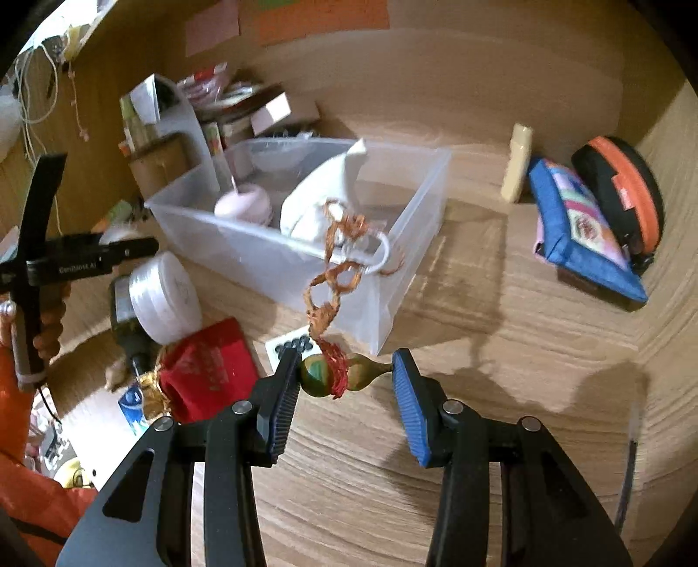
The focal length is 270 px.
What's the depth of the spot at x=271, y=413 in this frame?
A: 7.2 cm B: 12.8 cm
A
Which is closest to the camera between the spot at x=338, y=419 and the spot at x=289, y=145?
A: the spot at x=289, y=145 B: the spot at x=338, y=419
B
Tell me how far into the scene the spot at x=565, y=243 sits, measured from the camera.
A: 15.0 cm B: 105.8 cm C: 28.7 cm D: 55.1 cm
A
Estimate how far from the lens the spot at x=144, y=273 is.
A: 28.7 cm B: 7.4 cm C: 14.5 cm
C
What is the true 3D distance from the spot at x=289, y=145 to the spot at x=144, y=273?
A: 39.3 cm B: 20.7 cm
B
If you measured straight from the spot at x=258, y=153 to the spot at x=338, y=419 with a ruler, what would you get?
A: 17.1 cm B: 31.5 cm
B
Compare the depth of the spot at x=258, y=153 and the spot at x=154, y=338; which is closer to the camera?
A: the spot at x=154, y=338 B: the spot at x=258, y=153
A
